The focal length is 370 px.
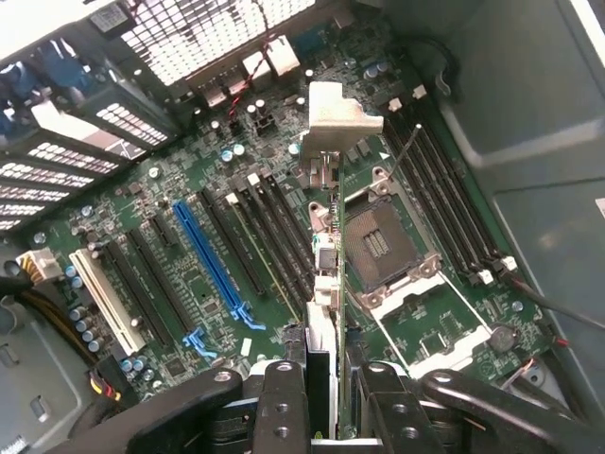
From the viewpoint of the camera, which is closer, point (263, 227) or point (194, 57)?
point (194, 57)

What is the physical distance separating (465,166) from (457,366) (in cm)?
14.8

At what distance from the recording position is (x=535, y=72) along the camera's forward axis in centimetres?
18.7

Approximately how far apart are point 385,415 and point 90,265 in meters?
0.26

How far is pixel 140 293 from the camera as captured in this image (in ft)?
0.92

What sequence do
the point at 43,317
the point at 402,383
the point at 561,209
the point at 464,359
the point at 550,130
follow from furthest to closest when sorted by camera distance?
the point at 43,317 → the point at 464,359 → the point at 561,209 → the point at 550,130 → the point at 402,383

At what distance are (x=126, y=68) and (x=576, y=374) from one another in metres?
0.39

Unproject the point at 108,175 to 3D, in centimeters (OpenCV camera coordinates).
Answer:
(-14.3, -4.2, 27.4)

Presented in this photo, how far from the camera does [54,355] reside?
0.26 m

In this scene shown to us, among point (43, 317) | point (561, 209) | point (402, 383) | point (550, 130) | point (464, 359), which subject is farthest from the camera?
point (43, 317)

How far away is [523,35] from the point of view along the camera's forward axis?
0.18 meters

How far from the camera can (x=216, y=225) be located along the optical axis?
0.894 ft

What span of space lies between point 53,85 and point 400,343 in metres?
0.27

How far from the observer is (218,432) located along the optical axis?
0.10 m

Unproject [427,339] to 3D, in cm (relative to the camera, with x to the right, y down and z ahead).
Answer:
(9.9, 8.4, 29.1)

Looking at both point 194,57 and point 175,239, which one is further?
point 175,239

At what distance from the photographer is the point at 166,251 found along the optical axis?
0.28m

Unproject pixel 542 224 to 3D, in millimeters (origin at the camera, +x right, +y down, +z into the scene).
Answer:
(158, -5, 241)

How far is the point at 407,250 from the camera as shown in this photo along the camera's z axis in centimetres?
28.5

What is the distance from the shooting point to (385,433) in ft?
0.25

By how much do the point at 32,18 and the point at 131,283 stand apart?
191 mm

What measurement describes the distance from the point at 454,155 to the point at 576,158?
102 mm

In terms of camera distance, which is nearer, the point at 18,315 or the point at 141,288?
the point at 18,315
